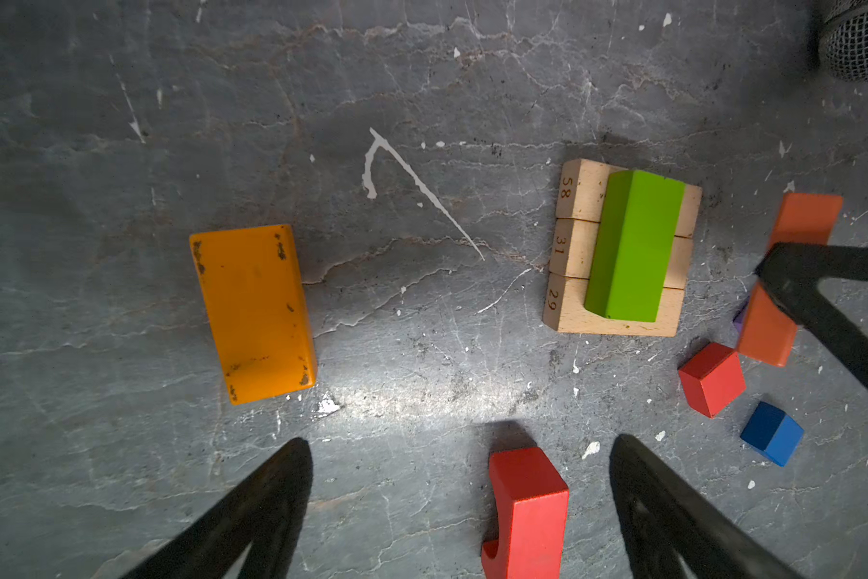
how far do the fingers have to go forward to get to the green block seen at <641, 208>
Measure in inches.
approx. 2.8 inches

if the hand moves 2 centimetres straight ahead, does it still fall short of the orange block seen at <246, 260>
yep

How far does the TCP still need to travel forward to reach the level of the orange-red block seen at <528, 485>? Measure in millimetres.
approx. 32 millimetres

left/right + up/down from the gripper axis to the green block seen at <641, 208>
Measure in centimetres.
right by 7.7 centimetres, up by 5.0 centimetres

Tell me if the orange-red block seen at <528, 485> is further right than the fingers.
yep

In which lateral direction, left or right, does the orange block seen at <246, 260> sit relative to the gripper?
left

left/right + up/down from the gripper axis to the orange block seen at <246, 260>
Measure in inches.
left by 2.9 inches, up by 1.7 inches

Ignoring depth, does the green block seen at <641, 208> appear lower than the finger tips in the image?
nope

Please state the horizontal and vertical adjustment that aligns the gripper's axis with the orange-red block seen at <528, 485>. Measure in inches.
right by 1.3 inches, down by 2.4 inches

